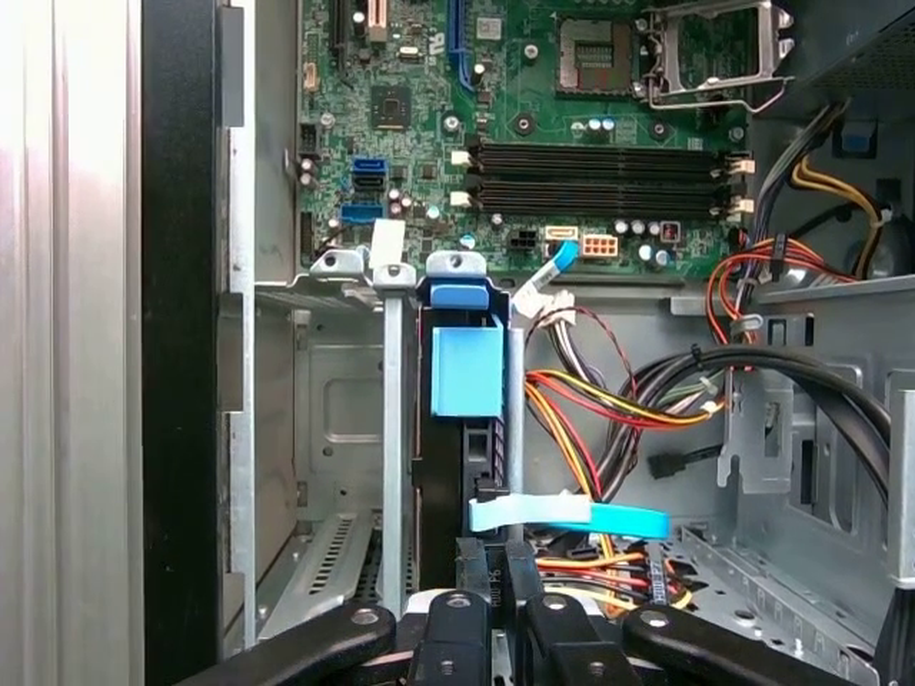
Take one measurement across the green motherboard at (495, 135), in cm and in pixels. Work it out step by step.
Real size ≈ 24.4 cm
Edge pixels: (300, 132), (742, 139)
Apparent size = √((742 - 300)² + (139 - 132)²) = 442 px
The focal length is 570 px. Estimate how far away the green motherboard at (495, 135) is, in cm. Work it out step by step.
Depth = focal length · real size / apparent size = 570 · 24.4 / 442 = 31.5 cm
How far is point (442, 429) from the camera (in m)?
0.17
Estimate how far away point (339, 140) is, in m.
0.30
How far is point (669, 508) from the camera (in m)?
0.33
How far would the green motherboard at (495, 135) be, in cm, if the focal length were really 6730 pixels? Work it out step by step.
Depth = focal length · real size / apparent size = 6730 · 24.4 / 442 = 371.5 cm
